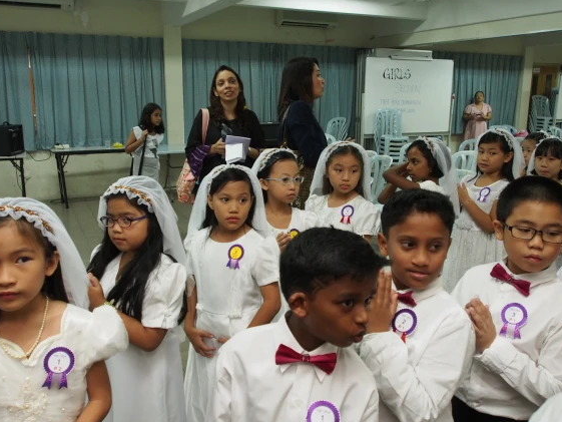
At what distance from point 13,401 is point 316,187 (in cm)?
175

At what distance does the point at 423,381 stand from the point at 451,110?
933cm

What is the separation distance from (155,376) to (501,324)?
986 mm

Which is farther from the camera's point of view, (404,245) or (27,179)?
(27,179)

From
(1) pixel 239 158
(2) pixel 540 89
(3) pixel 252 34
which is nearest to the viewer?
(1) pixel 239 158

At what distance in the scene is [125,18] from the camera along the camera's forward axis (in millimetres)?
6711

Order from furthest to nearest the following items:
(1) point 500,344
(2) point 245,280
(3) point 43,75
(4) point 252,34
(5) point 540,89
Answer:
(5) point 540,89
(4) point 252,34
(3) point 43,75
(2) point 245,280
(1) point 500,344

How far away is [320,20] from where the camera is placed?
7970 mm

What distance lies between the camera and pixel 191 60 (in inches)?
282

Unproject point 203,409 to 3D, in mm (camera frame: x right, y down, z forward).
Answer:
(-286, 734, 1759)

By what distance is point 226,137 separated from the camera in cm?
253

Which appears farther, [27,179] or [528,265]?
[27,179]

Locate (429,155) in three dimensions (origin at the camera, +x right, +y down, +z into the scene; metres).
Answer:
(0.83, -0.31, 2.68)

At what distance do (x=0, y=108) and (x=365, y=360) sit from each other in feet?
21.7

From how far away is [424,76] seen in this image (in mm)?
8909

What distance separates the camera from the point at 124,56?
6.72 meters

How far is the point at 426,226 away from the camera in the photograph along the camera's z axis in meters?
1.10

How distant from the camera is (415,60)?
875cm

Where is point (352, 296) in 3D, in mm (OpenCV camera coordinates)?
(131, 157, 881)

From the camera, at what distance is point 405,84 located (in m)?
8.73

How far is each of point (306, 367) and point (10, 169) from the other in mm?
6755

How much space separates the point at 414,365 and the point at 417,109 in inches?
336
